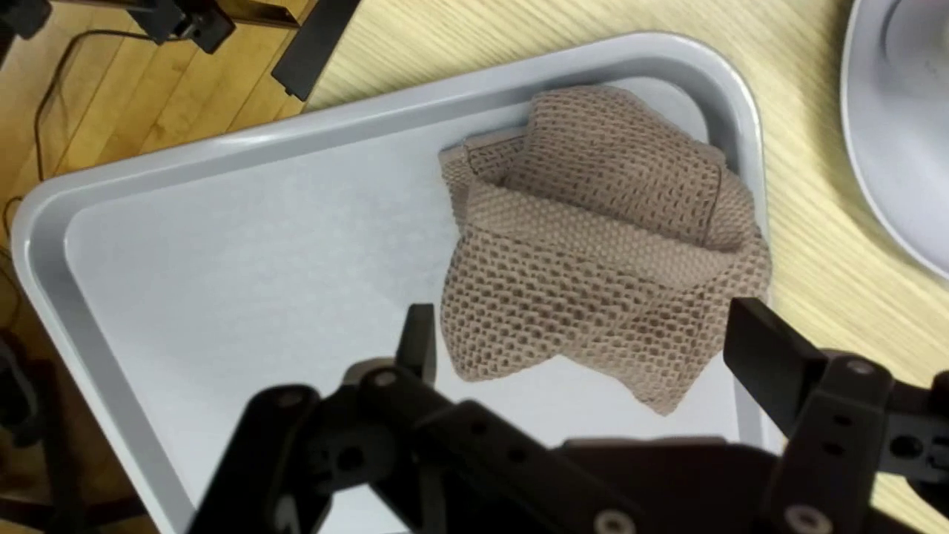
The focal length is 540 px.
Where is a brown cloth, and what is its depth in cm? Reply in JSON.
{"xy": [611, 249], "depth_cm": 19.6}
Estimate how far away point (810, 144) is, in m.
0.271
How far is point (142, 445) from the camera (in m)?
0.362
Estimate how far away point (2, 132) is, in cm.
106.9
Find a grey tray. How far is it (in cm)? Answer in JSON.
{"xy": [228, 256], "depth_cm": 31.6}
